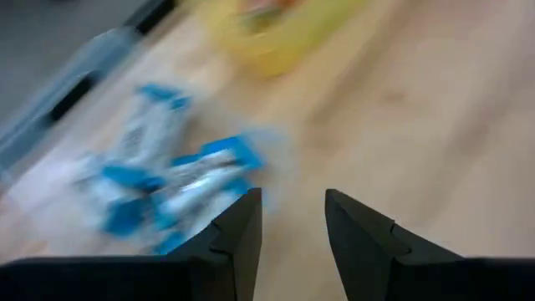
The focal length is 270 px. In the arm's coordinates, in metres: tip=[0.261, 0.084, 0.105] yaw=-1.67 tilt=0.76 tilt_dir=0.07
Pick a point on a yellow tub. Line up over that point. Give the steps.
Yellow tub: pixel (272, 49)
Going straight down, the gripper lands at: (305, 232)
Error right in the picture ~ -0.018 m
Error up in the picture ~ 0.143 m
Picture right, in the arm's axes = (cos(yaw), sin(yaw)) = (cos(-1.67), sin(-1.67)) = (-0.099, -0.995)
Picture up, in the arm's axes = (-sin(yaw), cos(yaw)) = (0.995, -0.099)
Move = error right * picture right + error up * picture up = -0.018 * (-0.099, -0.995) + 0.143 * (0.995, -0.099) = (0.144, 0.004) m
Goal = tip + move = (0.261, 0.084) + (0.144, 0.004) = (0.405, 0.088) m
Length of the move = sqrt(0.144**2 + 0.004**2) = 0.144 m
Already lined up (within 0.02 m)? 0.144 >= 0.02, so no
